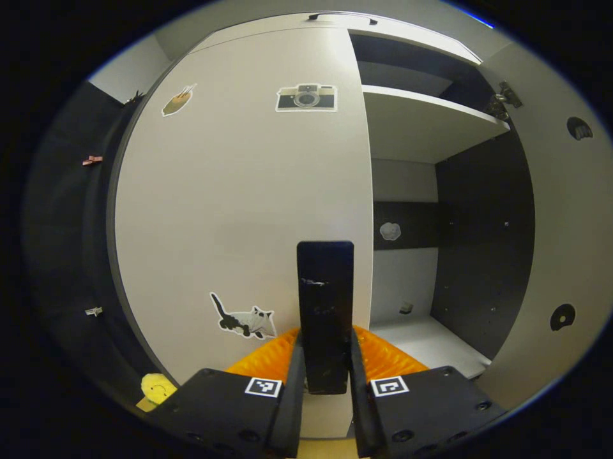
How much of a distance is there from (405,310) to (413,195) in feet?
1.038

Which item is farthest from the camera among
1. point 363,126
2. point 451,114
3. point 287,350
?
point 451,114

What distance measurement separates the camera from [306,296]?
105 mm

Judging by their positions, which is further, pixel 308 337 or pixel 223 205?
pixel 223 205

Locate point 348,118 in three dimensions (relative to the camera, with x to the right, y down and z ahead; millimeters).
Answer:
(30, -97, 133)

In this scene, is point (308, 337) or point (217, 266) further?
point (217, 266)

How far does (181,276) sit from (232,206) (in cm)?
8.1

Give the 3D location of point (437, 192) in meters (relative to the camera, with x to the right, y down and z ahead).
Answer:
(0.301, -0.100, 0.398)

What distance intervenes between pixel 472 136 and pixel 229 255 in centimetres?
38.0

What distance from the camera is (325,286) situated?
10.4cm

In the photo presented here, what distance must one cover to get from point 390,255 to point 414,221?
4.15 inches

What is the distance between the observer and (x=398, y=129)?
264mm

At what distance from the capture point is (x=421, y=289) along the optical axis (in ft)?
1.343

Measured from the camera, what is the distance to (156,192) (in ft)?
0.470

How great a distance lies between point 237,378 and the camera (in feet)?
0.204

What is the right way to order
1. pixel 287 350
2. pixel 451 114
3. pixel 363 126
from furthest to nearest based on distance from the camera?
pixel 451 114 → pixel 363 126 → pixel 287 350

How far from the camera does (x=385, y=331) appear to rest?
402 millimetres

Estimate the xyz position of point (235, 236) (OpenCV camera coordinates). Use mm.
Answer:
(-51, 6, 140)

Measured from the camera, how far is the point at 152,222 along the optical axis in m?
0.144

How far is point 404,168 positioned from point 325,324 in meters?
0.448

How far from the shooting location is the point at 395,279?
0.426m

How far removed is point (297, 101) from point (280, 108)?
15 mm
